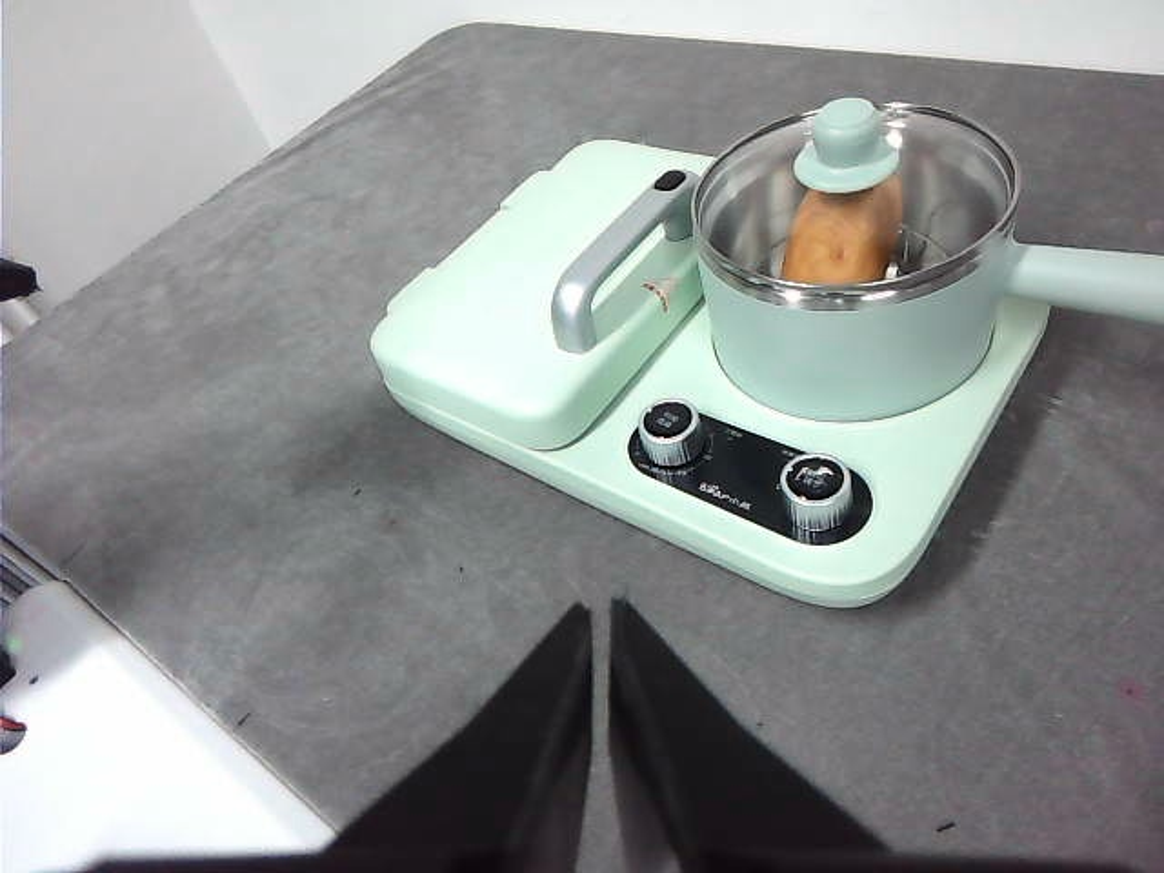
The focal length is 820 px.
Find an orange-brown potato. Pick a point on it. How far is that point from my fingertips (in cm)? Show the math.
Where the fingertips would meet: at (603, 630), depth ~ 12.3 cm
Orange-brown potato: at (842, 237), depth ~ 40.7 cm
Forward = object depth - fingertip depth = 40.7 - 12.3 = 28.4 cm
Right of the fingertips ~ 12.1 cm
Down from the fingertips ~ -12.7 cm
Total distance = sqrt(forward**2 + right**2 + down**2) = sqrt(28.4**2 + 12.1**2 + (-12.7)**2) = 33.4 cm
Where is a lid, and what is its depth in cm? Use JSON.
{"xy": [462, 344], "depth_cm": 49.5}
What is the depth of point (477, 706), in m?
0.434
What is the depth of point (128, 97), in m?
1.391
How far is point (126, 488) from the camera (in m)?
0.612
